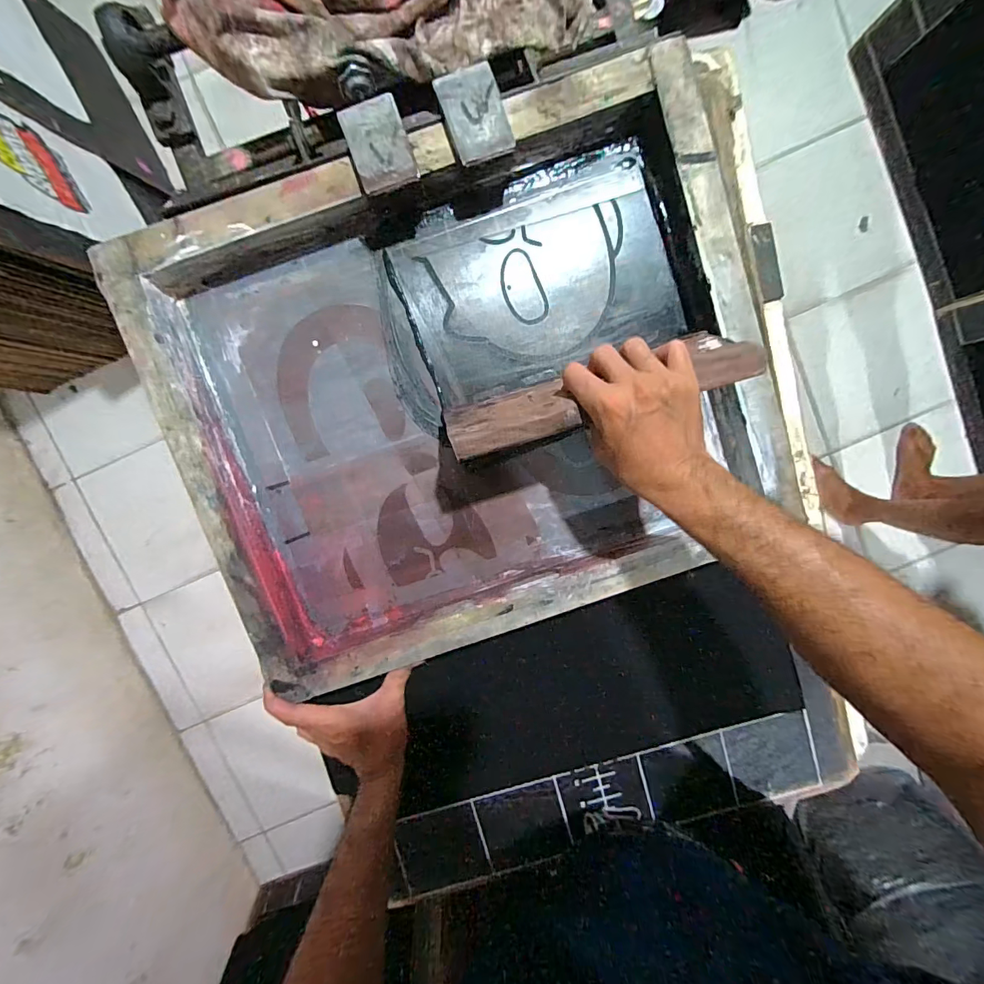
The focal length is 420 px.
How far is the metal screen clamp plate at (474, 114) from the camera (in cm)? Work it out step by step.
Edge pixels: (459, 69), (489, 160)
True span ≈ 8.5 cm
Apparent span = √((489 - 459)² + (160 - 69)²) = 96 px
Depth = focal length × true span / apparent span = 420 × 8.5 / 96 = 37.2 cm
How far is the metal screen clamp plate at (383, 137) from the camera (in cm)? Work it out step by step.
Edge pixels: (364, 100), (393, 189)
True span ≈ 8.3 cm
Apparent span = √((393 - 364)² + (189 - 100)²) = 94 px
Depth = focal length × true span / apparent span = 420 × 8.3 / 94 = 37.1 cm
